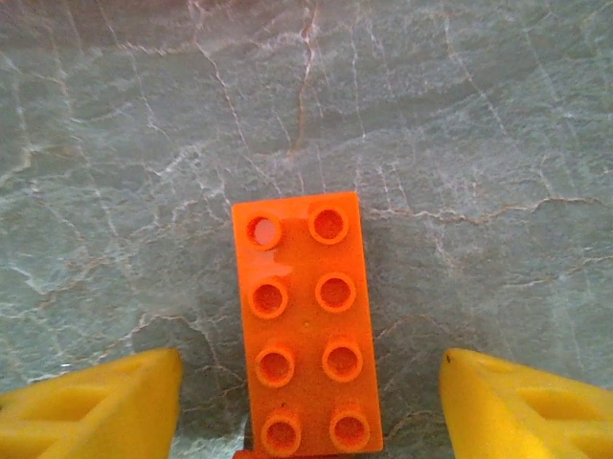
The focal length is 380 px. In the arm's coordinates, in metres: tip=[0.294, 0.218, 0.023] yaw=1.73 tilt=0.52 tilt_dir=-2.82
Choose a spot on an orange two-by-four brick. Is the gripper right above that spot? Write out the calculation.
Orange two-by-four brick: pixel (306, 325)
Going straight down, the gripper lands at: (311, 366)
Error right in the picture: about 0.000 m
Error up in the picture: about 0.012 m
Picture right, in the arm's axes = (cos(yaw), sin(yaw)) = (cos(1.73), sin(1.73)) = (-0.159, 0.987)
Picture up, in the arm's axes = (-sin(yaw), cos(yaw)) = (-0.987, -0.159)
Move = error right * picture right + error up * picture up = 0.000 * (-0.159, 0.987) + 0.012 * (-0.987, -0.159) = (-0.012, -0.002) m
Goal = tip + move = (0.294, 0.218) + (-0.012, -0.002) = (0.282, 0.216) m
Distance to move = sqrt((-0.012)^2 + (-0.002)^2) = 0.012 m
Lined up (within 0.02 m)? 0.012 < 0.02, so yes
